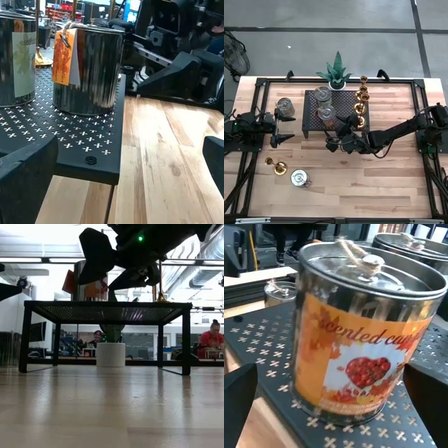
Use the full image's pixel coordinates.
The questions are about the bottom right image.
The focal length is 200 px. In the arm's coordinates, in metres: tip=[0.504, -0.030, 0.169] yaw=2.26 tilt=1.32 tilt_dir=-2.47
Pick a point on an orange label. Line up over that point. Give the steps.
Orange label: at (362, 342)
Where the gripper would land: (334, 370)
Offset right in the image ≈ 0.009 m
Offset up in the image ≈ -0.008 m, ignoring height (the point only appears above the landing spot because of the viewpoint)
Image right, in the arm's axes = (cos(yaw), sin(yaw)) = (cos(2.26), sin(2.26)) = (-0.636, 0.772)
Image up, in the arm's axes = (-sin(yaw), cos(yaw)) = (-0.772, -0.636)
Move = offset right · image right + offset up · image up = 0.009 · (-0.636, 0.772) + (-0.008) · (-0.772, -0.636) = (0.000, 0.012) m
Target = tip + move = (0.504, -0.030) + (0.000, 0.012) = (0.504, -0.018) m
Length of the move = √(0.000² + 0.012²) = 0.012 m
Already lined up (within 0.02 m)? 0.012 < 0.02, so yes
